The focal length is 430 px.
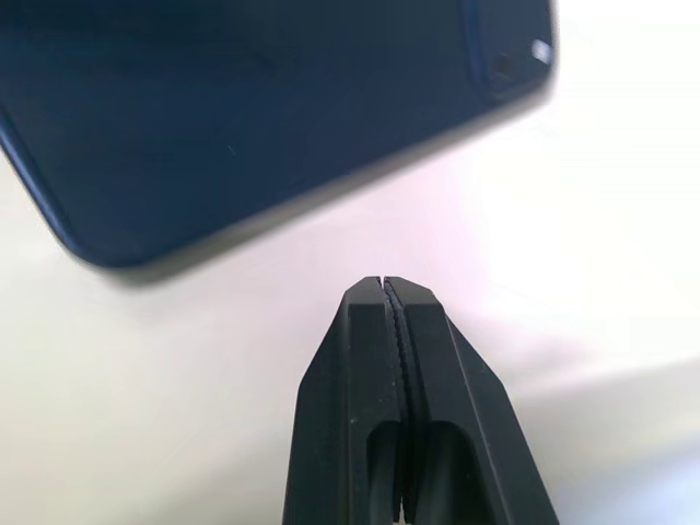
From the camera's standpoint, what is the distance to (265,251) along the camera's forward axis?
0.12 meters

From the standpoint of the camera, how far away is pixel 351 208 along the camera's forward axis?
0.416 ft

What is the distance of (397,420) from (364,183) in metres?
0.09

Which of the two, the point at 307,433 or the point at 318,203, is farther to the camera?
the point at 318,203

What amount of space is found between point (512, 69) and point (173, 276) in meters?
0.14

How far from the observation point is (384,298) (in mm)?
83

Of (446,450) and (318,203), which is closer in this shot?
(446,450)

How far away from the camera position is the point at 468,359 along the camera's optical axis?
2.68 inches

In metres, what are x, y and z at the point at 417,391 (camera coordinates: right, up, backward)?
(0.011, -0.019, -0.062)

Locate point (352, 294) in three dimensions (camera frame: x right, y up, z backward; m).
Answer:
(0.002, -0.006, -0.082)

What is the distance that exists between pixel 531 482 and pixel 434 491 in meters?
0.01

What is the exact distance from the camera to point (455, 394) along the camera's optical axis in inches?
2.39

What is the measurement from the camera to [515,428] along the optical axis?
60mm

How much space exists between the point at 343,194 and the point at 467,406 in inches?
3.17

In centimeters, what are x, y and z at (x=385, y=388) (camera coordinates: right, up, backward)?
(0.6, -1.8, -6.2)

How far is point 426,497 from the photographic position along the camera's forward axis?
0.204 ft

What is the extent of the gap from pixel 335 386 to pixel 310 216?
0.07 meters

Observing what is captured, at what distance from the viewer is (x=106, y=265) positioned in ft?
0.34

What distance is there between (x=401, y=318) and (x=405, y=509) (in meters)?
0.03

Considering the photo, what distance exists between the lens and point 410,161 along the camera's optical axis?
5.42 inches
